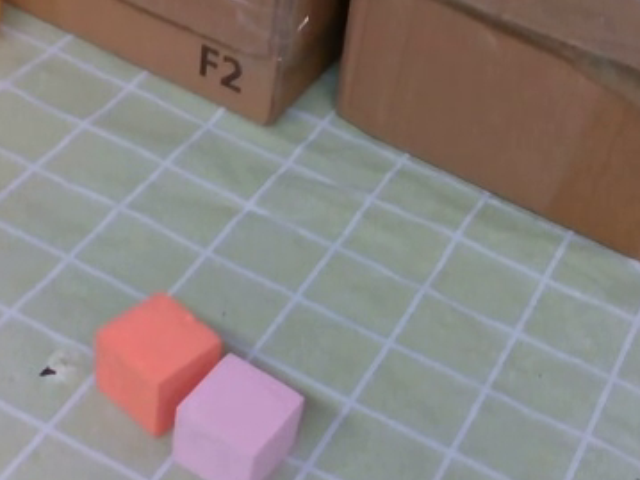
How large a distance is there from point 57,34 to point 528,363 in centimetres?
30.5

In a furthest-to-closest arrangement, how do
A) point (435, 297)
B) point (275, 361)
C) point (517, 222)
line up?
point (517, 222) > point (435, 297) > point (275, 361)

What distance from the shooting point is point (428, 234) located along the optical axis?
52.8 centimetres

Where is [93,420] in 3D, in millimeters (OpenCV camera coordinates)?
(-89, 71, 425)

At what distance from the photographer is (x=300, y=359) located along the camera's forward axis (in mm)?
462

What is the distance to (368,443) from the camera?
17.13 inches

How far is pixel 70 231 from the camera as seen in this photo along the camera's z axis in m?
0.495

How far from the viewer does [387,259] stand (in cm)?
51.2

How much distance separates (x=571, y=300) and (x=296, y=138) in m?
0.163

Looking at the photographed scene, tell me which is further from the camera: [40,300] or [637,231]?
[637,231]

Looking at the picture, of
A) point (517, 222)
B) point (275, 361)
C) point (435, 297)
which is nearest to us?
point (275, 361)

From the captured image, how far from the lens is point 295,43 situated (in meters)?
0.538

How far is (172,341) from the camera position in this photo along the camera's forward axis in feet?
1.346

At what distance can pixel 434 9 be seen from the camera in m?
0.505

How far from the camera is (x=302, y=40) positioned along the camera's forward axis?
54.5 cm

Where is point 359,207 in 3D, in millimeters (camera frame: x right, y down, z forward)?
(19, -16, 535)

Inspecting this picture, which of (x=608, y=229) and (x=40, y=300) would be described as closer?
(x=40, y=300)

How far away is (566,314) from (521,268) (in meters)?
0.033

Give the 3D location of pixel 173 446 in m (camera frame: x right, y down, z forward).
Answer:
(-0.056, 0.079, 0.411)

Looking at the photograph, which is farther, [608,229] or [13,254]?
[608,229]

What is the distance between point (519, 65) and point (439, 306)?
115 millimetres

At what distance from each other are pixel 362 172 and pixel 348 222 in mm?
38

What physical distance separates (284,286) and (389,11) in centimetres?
14.0
